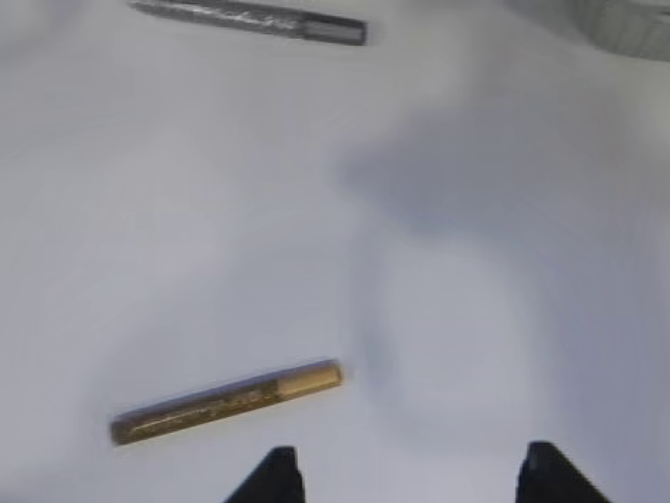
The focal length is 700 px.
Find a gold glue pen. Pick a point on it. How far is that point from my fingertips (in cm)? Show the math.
Where the fingertips would meet: at (406, 463), depth ≈ 12.1 cm
Gold glue pen: at (145, 423), depth ≈ 38.0 cm
Ahead = object depth − fingertip depth = 38.0 − 12.1 = 25.9 cm
Right of the fingertips ≈ -14.3 cm
Down from the fingertips ≈ 3.3 cm
Total distance = √(ahead² + right² + down²) = √(25.9² + (-14.3)² + 3.3²) = 29.8 cm
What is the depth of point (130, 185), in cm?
39.3
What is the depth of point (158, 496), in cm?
39.0
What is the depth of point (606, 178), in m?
0.37
